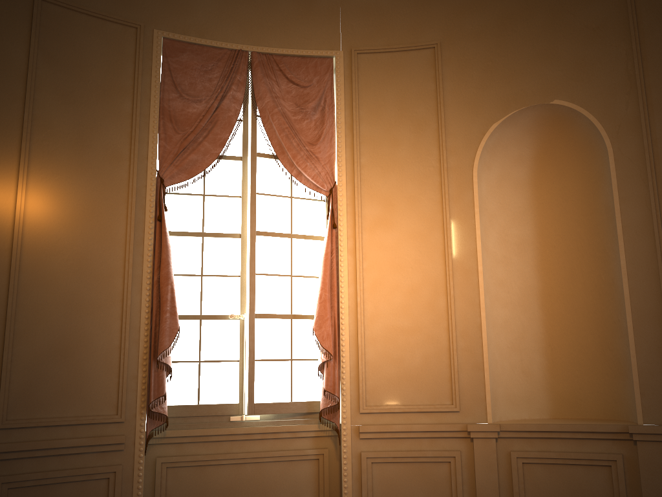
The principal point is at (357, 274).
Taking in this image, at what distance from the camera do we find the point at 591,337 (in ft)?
13.6

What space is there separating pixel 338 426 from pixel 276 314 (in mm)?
923

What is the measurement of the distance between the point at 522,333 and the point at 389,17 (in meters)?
2.70

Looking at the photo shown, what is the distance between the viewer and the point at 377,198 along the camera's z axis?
170 inches

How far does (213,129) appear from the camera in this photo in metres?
4.22

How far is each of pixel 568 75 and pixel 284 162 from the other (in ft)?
7.08

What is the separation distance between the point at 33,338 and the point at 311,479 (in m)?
2.09

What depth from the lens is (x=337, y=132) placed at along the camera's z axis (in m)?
4.42

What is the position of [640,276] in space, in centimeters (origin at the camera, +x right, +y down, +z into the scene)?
(182, 1, 368)

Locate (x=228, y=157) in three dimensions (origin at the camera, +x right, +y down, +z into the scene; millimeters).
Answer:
(-1001, -911, 4451)

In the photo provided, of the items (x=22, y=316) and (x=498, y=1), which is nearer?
(x=22, y=316)

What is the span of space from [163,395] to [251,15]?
2.95 meters

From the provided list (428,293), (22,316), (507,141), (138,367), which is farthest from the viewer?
(507,141)

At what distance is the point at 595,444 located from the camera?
12.1ft

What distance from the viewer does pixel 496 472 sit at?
3.82 m

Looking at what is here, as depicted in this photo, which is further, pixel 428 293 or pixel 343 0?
pixel 343 0

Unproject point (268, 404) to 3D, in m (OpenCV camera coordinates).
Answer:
(-0.63, 0.93, 4.09)

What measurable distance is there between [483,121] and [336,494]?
297 centimetres

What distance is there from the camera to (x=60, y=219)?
369 centimetres

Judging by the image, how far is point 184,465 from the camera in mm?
3977

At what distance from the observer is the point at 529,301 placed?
4374 mm

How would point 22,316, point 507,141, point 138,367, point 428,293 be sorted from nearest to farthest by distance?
1. point 22,316
2. point 138,367
3. point 428,293
4. point 507,141

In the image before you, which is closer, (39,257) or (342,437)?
(39,257)
